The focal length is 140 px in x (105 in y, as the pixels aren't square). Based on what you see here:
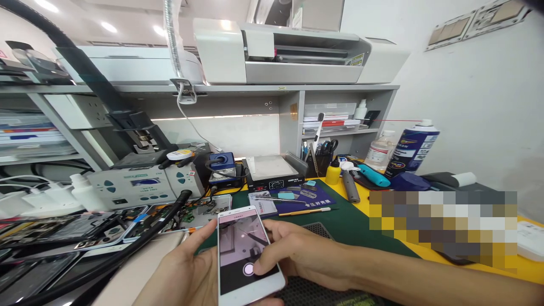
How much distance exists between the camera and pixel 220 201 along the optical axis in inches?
13.42

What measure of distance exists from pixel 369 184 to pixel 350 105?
0.316 m

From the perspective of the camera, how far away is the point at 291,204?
1.036 feet

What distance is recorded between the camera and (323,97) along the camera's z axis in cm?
48.4

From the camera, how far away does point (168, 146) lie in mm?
353

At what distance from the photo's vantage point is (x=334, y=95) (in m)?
0.487

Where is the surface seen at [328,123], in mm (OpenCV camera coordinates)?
(179, -119, 414)

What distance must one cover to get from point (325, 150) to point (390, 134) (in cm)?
24.4

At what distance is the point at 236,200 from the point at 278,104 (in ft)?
1.486

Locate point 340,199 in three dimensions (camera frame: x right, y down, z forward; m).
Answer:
(0.172, 0.151, 0.331)

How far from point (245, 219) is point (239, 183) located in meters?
0.164

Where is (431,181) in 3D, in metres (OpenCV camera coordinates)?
(0.393, 0.091, 0.331)

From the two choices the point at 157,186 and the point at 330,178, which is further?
the point at 330,178

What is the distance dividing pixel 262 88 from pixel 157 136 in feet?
0.967

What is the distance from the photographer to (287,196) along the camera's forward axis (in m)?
0.346

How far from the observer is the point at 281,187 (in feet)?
1.220

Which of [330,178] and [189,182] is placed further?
[330,178]

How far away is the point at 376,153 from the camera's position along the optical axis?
0.453m

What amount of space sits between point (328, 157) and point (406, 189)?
20.6cm

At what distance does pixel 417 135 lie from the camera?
0.337 m
